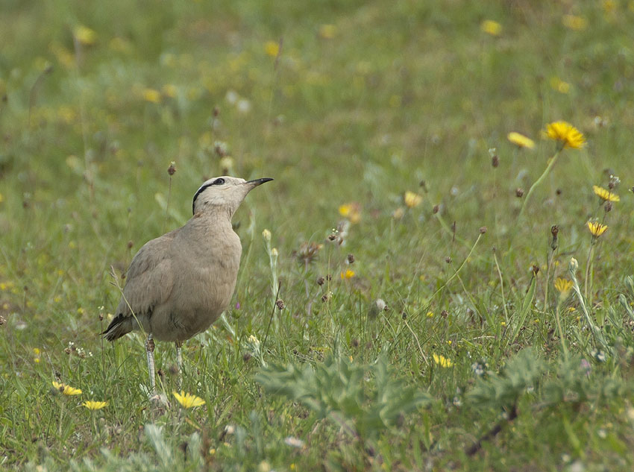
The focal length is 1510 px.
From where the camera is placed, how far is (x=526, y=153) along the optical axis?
1578 cm

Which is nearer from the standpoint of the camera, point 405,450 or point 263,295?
point 405,450

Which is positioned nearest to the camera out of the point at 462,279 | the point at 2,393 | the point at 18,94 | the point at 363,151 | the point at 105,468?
the point at 105,468

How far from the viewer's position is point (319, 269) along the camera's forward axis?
11.1 meters

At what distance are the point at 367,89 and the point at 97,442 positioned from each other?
1386 centimetres

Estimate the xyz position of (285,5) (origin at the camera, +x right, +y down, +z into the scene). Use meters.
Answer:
(-0.54, -3.95, 25.84)

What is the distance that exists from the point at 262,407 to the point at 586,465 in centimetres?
207

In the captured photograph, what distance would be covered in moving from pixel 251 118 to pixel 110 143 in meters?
1.93

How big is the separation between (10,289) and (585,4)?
38.2 feet

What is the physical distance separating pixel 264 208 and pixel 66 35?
495 inches

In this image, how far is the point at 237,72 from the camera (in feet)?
72.9

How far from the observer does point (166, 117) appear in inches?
763

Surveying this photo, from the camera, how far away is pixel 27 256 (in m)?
12.7

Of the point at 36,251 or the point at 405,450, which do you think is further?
the point at 36,251

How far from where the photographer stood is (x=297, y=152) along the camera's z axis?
59.7 ft

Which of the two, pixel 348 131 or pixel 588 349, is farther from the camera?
pixel 348 131

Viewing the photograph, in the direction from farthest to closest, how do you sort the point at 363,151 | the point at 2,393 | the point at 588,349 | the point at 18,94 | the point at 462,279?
the point at 18,94
the point at 363,151
the point at 462,279
the point at 2,393
the point at 588,349

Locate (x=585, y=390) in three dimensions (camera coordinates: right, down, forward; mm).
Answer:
(1013, 583, 5691)

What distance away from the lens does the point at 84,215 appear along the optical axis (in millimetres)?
14836

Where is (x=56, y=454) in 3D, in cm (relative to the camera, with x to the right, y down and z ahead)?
(-120, 100, 693)

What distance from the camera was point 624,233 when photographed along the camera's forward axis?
1120 centimetres

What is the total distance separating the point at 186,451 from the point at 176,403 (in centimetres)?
122

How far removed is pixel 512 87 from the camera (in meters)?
18.8
